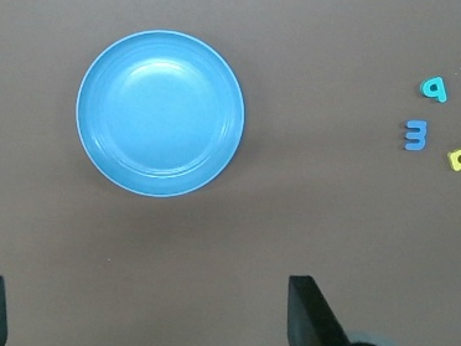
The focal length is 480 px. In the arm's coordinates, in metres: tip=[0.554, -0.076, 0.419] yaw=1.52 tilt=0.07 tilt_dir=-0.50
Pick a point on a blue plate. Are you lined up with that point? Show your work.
Blue plate: pixel (160, 113)
Spot straight below the gripper: (181, 104)
Gap right in the image ≈ -0.025 m
Gap up in the image ≈ -0.010 m
Image right, in the arm's axes = (cos(yaw), sin(yaw)) = (cos(1.52), sin(1.52)) = (0.051, 0.999)
Image up, in the arm's axes = (-sin(yaw), cos(yaw)) = (-0.999, 0.051)
Move = gap right · image right + gap up · image up = -0.025 · (0.051, 0.999) + (-0.010) · (-0.999, 0.051) = (0.009, -0.025) m
Goal = tip + move = (0.554, -0.076) + (0.009, -0.025) = (0.563, -0.101) m
Length of the move = √(0.009² + (-0.025)²) = 0.027 m
Lined up (within 0.02 m)? 0.027 ≥ 0.02, so no
